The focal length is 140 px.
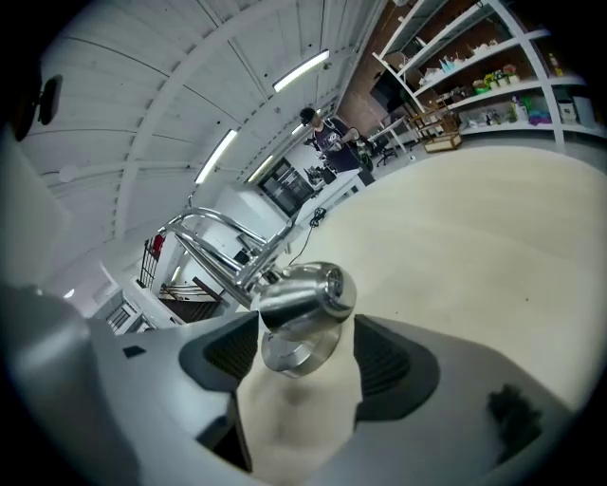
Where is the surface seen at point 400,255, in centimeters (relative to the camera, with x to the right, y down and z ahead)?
(13.7, 1.5, 18.6)

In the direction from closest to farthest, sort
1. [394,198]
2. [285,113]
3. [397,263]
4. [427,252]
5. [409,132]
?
[427,252]
[397,263]
[394,198]
[409,132]
[285,113]

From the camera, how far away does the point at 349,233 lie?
1.165 ft

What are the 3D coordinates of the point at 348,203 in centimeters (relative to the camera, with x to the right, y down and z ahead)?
(16.7, -16.8, 54.5)

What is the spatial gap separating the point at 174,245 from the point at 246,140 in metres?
3.84

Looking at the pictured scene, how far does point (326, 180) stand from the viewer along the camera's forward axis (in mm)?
1410

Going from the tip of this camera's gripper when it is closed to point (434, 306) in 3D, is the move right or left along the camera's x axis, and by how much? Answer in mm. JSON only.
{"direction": "right", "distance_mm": 134}

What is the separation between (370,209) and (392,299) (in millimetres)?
285

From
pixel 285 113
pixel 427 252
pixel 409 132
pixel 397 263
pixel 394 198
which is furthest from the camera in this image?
pixel 285 113

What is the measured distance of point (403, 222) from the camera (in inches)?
9.08

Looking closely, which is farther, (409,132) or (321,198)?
(409,132)

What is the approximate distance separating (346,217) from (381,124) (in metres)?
5.04

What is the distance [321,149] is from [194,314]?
591.9 centimetres

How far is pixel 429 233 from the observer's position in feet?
0.56

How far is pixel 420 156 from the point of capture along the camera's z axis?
205.4cm

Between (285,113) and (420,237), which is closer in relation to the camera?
(420,237)

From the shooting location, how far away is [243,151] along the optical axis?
348.3cm

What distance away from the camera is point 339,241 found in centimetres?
36.6

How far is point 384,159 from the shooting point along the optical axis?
333.5 centimetres

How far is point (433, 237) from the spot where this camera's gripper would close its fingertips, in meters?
0.20

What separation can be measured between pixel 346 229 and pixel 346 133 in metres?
1.62

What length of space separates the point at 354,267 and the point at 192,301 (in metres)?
6.62

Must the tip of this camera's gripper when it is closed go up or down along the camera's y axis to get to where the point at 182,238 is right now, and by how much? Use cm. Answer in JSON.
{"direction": "up", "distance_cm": 6.1}

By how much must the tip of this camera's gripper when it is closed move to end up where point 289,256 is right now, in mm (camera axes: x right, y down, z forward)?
(-65, -5, 488)

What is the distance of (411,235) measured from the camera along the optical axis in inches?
7.73

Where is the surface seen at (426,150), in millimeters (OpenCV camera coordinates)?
(2218, -1766, 1884)
